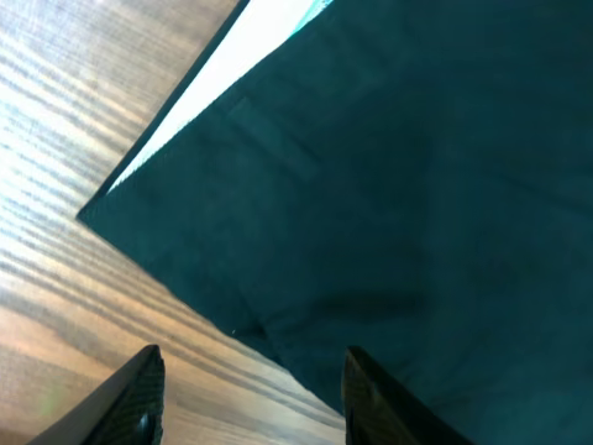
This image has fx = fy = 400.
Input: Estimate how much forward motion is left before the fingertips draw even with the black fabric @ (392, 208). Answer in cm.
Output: Approximately 10.1 cm
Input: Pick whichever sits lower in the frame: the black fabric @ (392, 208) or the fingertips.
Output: The fingertips
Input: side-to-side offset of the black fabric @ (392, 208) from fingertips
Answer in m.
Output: 0.064 m right
